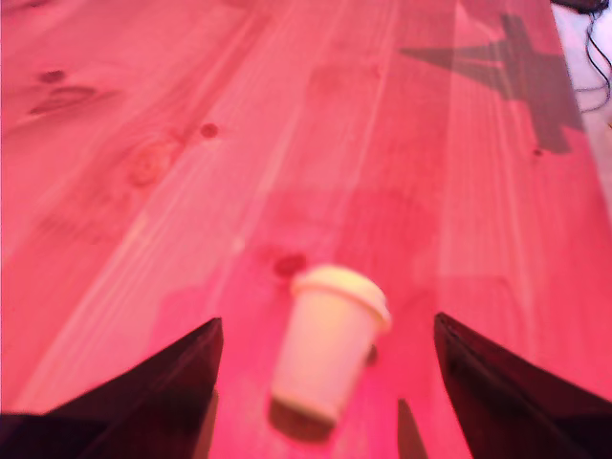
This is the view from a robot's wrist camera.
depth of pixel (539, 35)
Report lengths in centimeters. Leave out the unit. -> 35.0
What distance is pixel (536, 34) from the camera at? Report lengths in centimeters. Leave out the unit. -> 35.1
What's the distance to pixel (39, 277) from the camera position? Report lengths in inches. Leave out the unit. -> 6.9
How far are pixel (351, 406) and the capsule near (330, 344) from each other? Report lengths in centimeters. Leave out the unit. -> 3.0
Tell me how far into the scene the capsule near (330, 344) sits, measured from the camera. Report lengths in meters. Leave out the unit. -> 0.138
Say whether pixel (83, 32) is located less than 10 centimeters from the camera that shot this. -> nope
